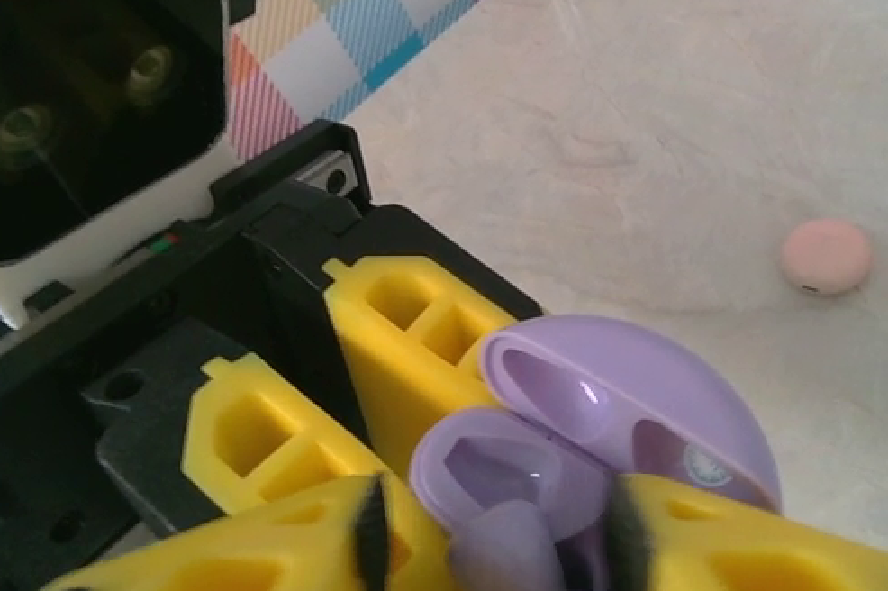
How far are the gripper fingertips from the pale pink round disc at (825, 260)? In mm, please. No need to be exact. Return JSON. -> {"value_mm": 386}
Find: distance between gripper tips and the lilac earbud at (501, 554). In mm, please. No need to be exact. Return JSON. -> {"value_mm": 5}
